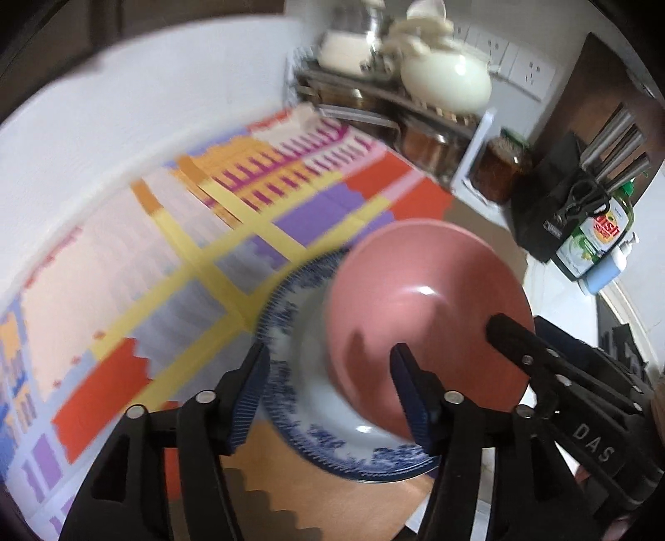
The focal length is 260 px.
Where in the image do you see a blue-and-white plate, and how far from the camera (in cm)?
(299, 333), 21.1 cm

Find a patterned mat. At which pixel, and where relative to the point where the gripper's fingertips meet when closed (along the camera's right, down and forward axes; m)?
(166, 258), offset (-0.190, -0.063, 0.124)

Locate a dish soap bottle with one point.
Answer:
(599, 237)

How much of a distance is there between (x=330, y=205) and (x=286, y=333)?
0.195 meters

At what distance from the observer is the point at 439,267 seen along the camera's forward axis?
16.0 cm

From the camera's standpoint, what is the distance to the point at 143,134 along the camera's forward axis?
274 mm

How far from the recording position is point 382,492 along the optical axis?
16.2 centimetres

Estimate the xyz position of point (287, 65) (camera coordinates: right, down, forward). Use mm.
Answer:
(-90, -459, 390)

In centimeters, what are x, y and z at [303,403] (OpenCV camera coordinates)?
(-2.0, 9.2, 18.0)

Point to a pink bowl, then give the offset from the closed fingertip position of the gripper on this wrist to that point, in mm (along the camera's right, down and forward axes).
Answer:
[428, 308], offset (67, -18, 32)

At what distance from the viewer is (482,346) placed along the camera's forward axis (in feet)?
0.482

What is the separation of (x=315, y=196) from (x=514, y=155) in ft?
1.188

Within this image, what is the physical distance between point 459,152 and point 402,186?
0.462 feet

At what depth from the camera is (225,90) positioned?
0.341 m

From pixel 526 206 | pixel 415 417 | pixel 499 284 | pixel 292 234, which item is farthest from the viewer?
pixel 526 206

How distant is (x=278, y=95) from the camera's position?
0.438 meters

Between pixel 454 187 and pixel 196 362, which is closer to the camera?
pixel 196 362

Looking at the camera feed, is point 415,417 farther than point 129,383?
No

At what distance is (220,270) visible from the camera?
25.8cm

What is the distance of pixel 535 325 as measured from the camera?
13.2 cm

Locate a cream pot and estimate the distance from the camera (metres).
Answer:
(445, 79), 0.252 metres

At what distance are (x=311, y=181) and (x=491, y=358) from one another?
32.4 centimetres
